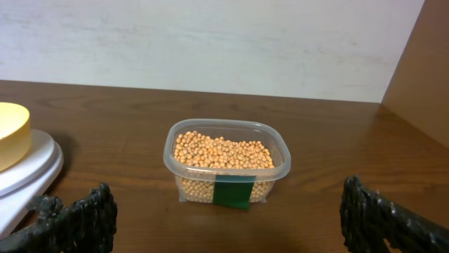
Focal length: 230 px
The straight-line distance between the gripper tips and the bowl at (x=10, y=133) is 289 millimeters.
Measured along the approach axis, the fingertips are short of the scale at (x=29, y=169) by 154 millimeters.
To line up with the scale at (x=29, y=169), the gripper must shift left.
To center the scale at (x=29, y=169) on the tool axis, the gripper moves 236 millimeters left and 91 millimeters down.
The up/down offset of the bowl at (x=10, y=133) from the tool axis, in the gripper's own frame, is 43 millimeters down.
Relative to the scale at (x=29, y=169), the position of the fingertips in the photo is lower.
